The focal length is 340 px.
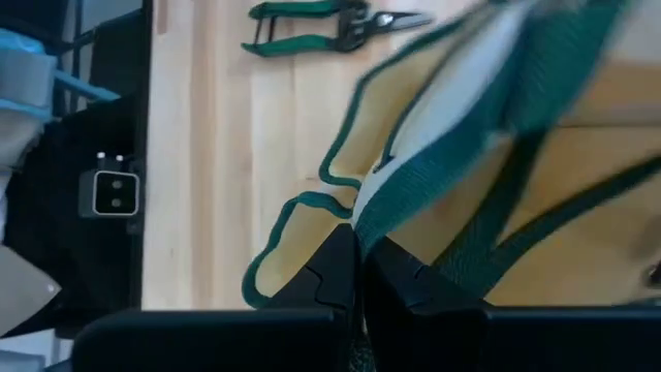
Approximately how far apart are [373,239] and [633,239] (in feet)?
0.61

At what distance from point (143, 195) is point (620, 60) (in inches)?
16.18

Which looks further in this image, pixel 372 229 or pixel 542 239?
pixel 542 239

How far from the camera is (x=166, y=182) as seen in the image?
346 millimetres

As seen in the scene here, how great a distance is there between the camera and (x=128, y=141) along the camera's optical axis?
0.70 m

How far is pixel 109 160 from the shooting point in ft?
1.10

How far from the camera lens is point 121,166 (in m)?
0.34

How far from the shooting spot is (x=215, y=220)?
1.033 feet

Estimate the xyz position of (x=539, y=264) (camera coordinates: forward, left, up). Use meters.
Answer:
(0.201, -0.127, -0.049)

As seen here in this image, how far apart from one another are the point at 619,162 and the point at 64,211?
0.70 meters

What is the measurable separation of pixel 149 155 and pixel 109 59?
5.697ft

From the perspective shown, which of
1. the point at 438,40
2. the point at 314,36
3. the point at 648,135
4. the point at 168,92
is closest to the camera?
the point at 648,135

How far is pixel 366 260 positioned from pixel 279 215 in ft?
0.68

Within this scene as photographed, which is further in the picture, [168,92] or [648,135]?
[168,92]

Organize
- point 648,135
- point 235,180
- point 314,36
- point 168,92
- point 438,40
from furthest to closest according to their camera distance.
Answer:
point 168,92 → point 235,180 → point 314,36 → point 438,40 → point 648,135

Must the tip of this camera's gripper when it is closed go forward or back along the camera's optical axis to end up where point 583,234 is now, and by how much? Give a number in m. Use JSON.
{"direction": "forward", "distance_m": 0.086}

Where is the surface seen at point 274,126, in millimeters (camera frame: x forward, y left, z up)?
(298, 48, 50)

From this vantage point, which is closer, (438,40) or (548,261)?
(548,261)

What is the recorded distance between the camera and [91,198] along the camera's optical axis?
1.018ft

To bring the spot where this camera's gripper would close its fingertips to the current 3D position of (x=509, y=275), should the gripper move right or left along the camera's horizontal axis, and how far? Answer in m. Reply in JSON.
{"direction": "right", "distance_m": 0.100}

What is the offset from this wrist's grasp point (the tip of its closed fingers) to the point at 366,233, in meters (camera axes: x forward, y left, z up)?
(-0.013, 0.000, 0.004)

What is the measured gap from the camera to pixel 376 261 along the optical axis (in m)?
0.08

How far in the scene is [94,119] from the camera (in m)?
0.70

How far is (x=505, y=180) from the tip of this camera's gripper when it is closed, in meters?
0.14

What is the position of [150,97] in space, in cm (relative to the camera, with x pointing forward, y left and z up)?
(37.1, 19.9, 9.5)

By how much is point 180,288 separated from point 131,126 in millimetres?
510

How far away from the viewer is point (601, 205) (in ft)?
0.64
